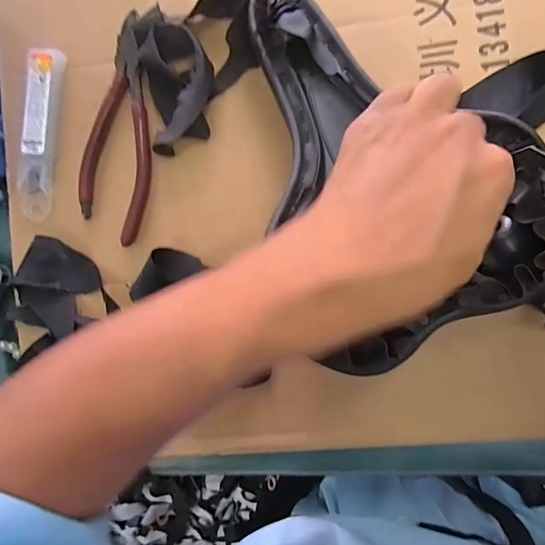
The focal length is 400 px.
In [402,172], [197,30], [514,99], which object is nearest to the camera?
[402,172]

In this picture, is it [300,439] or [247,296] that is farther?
[300,439]

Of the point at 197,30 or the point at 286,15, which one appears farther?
the point at 197,30

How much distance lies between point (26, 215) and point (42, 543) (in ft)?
0.798

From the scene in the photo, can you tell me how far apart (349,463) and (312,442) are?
3.3 cm

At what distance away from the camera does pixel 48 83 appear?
0.323 meters

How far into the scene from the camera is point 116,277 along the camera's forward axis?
12.23 inches

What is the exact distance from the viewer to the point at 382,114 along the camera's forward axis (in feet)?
0.538

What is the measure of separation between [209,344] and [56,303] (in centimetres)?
21.9

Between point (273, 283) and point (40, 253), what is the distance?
24.7 centimetres

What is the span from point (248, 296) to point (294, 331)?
0.021 meters

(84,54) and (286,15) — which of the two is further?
(84,54)

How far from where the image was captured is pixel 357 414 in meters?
0.290

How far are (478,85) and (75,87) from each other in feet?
0.978

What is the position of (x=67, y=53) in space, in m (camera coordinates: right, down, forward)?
(-0.155, -0.168, 0.327)

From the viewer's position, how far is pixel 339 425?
0.945 feet

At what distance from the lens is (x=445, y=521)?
350 mm

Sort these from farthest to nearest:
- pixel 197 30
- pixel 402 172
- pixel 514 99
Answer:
pixel 197 30 > pixel 514 99 > pixel 402 172

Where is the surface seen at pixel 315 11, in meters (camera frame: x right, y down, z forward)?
(0.029, -0.167, 0.257)

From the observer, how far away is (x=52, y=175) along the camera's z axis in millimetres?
324

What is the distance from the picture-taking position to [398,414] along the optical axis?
28.9cm

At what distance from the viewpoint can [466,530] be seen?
1.116 feet

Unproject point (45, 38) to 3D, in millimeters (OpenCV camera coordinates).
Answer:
(-172, -180, 329)
